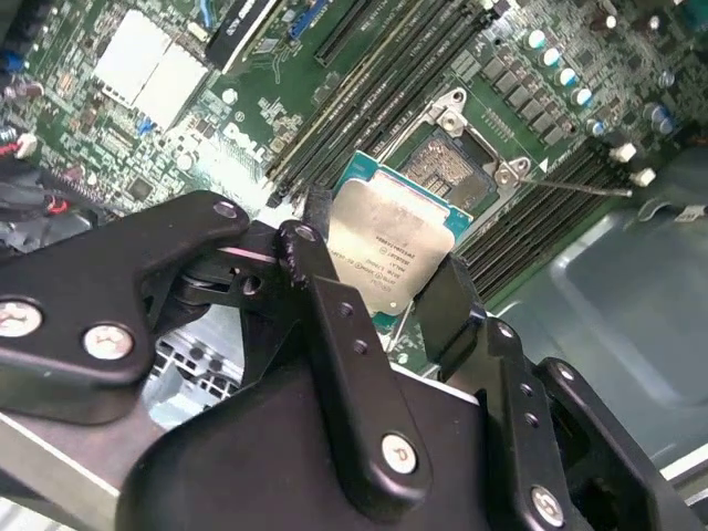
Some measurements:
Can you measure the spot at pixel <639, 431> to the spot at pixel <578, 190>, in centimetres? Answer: 14.2 cm.
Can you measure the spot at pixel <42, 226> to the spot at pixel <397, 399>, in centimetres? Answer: 27.4 cm.
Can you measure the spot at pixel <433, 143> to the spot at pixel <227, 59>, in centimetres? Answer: 12.4 cm.
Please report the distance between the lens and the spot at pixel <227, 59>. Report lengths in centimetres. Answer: 16.9 cm.
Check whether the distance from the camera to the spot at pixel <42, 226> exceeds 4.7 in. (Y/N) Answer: Y.
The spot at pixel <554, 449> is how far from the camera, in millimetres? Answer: 80 mm.
